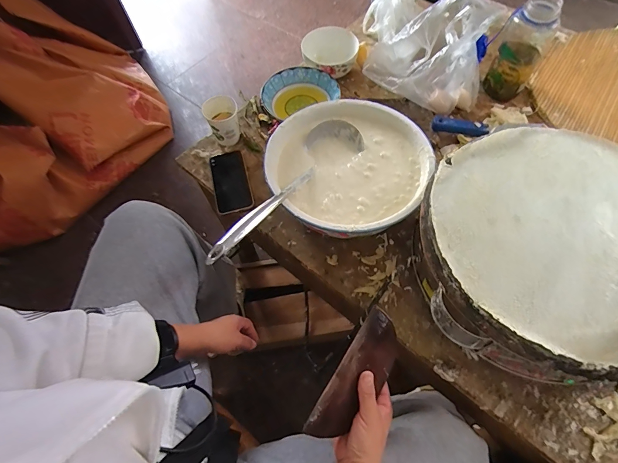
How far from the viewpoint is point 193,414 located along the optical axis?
49.7 centimetres

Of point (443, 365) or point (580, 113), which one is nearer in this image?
point (443, 365)

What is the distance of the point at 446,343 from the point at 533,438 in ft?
0.543

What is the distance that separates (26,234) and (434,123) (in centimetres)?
128.0

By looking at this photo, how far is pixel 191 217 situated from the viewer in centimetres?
127.2

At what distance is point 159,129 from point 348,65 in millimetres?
866

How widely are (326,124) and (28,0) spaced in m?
1.148

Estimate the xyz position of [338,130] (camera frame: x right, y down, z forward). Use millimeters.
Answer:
(59, -199, 691)

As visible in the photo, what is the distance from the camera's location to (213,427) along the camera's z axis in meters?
0.414

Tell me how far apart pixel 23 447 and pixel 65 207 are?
1.193 meters

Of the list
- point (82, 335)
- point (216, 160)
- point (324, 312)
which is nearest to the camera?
point (82, 335)

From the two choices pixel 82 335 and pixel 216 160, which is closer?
pixel 82 335

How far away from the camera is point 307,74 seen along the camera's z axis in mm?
837

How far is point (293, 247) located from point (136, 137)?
39.79 inches

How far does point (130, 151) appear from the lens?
1321mm

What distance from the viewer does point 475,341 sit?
462mm

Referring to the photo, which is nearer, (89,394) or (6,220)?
(89,394)

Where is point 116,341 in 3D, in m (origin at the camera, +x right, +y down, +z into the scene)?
(-0.224, 0.128, 0.407)

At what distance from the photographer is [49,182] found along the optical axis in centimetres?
113.8

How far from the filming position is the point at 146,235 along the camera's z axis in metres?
0.532

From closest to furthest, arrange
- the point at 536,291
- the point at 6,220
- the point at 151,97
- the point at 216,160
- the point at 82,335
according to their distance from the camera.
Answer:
the point at 82,335 < the point at 536,291 < the point at 216,160 < the point at 6,220 < the point at 151,97

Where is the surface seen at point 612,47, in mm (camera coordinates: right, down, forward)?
(758, -458, 862)

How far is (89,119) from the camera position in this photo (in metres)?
1.256
